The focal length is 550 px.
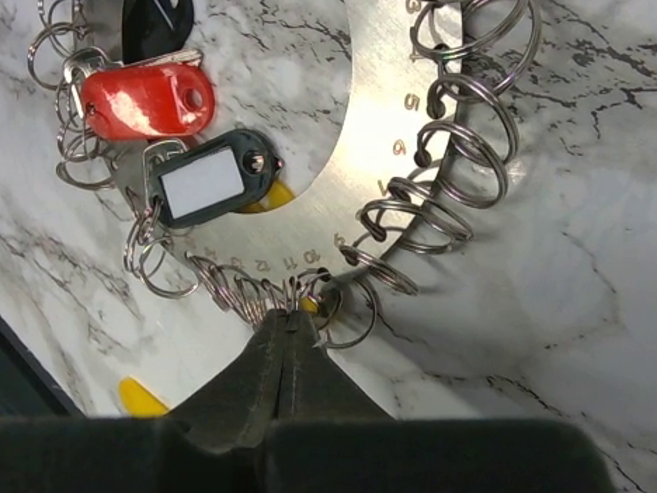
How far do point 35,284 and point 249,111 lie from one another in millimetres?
197

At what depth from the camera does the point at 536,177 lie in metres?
0.117

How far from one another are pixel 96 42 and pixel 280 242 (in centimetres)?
9.3

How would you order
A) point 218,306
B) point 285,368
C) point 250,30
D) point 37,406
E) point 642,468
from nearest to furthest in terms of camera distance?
point 285,368 → point 642,468 → point 250,30 → point 218,306 → point 37,406

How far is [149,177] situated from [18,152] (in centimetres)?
12.0

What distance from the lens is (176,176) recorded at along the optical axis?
170mm

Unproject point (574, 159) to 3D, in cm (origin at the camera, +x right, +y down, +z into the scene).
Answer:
(4.9, -1.7, 11.1)

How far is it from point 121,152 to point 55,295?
4.90 inches

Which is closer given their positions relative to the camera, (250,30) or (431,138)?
(431,138)

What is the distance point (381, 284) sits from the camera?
0.493 ft

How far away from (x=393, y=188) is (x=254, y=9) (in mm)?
63

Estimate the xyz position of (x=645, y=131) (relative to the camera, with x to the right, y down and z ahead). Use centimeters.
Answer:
(5.8, -2.1, 10.3)

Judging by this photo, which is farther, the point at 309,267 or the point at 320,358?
the point at 309,267

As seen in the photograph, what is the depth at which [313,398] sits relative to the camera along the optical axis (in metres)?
0.085

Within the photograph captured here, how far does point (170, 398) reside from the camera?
239 mm

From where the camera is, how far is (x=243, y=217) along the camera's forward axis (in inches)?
6.55

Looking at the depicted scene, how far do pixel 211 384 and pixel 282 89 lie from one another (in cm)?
8.8

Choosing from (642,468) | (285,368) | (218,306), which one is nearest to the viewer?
(285,368)

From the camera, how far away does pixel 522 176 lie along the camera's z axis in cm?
11.9

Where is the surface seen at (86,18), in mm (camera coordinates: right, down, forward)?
(-80, -75, 179)

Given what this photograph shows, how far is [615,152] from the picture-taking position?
0.107 meters

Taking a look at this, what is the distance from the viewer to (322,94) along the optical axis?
0.143m

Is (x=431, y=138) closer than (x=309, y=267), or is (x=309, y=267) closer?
(x=431, y=138)
